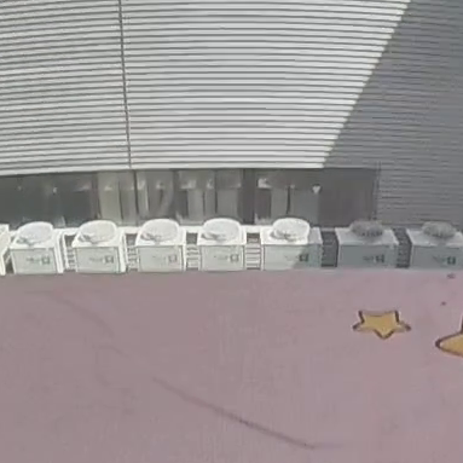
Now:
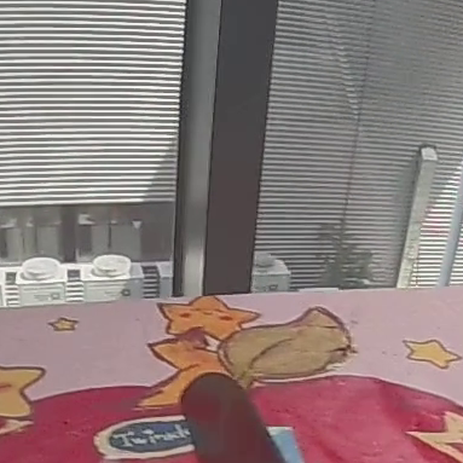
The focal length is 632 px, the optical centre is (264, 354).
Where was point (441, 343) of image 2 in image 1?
out of view
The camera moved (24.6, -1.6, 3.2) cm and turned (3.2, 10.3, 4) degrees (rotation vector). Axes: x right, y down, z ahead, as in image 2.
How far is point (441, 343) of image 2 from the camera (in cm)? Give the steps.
Same point in image 1: out of view, so can't triangulate
Depth: about 46.8 cm
